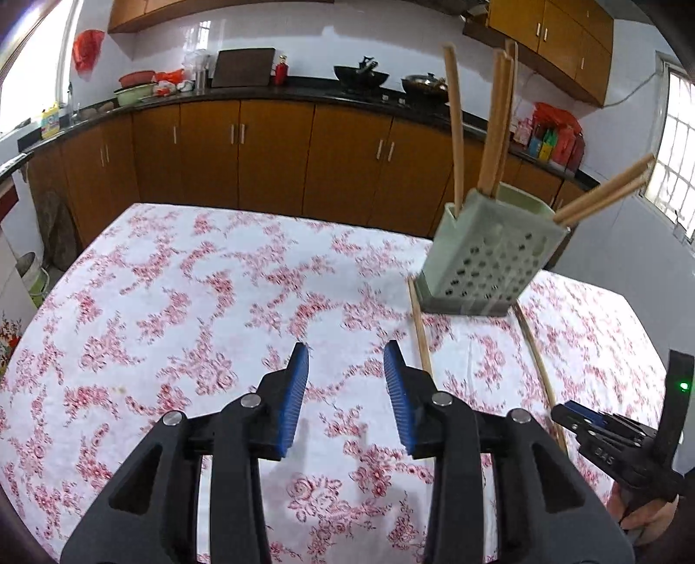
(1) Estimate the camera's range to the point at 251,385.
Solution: Close to 18.6 cm.
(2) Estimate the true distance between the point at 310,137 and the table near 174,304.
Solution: Straight line: 120.5 cm.
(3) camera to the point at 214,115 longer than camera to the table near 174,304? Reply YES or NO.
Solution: YES
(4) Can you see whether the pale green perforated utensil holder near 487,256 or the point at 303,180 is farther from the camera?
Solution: The point at 303,180 is further.
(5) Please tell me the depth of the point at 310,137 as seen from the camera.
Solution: Depth: 117.8 cm.
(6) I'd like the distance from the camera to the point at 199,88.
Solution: It's roughly 126.6 cm from the lens.
